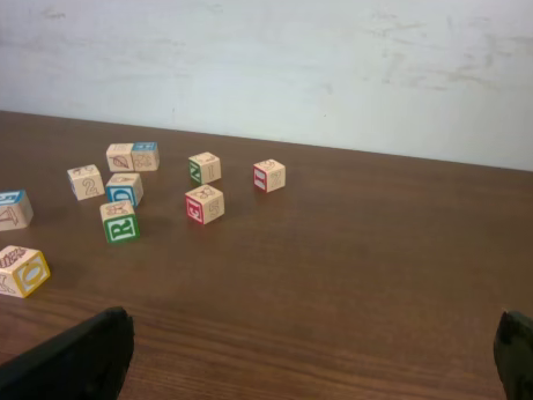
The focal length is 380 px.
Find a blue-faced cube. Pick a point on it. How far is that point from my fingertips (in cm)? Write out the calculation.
Where the fingertips would meet: pixel (311, 328), depth ~ 9.5 cm
Blue-faced cube: pixel (8, 210), depth ~ 38.0 cm
Forward = object depth - fingertip depth = 38.0 - 9.5 = 28.5 cm
Right of the fingertips ~ -31.1 cm
Down from the fingertips ~ -1.4 cm
Total distance = sqrt(forward**2 + right**2 + down**2) = sqrt(28.5**2 + (-31.1)**2 + (-1.4)**2) = 42.2 cm
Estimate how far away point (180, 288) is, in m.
0.332
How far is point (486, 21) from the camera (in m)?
0.512
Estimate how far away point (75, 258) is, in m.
0.359
